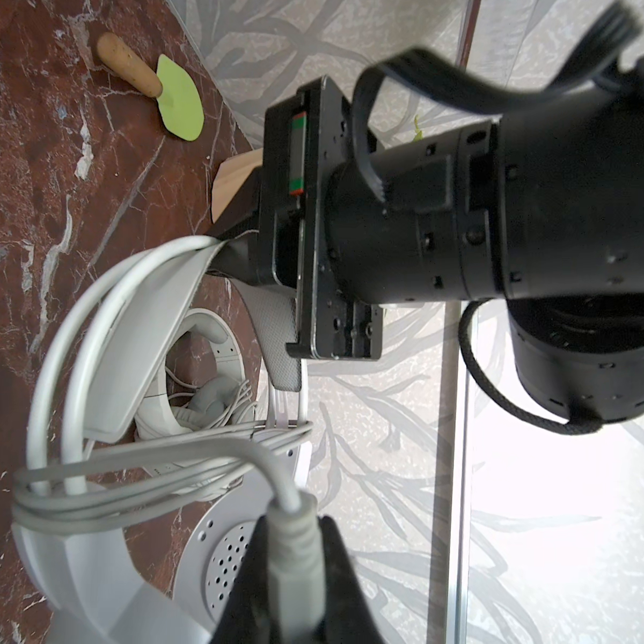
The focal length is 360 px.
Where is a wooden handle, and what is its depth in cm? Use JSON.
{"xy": [127, 65], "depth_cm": 31.8}
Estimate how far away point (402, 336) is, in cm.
71.1
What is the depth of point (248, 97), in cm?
63.3
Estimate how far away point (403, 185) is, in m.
0.111
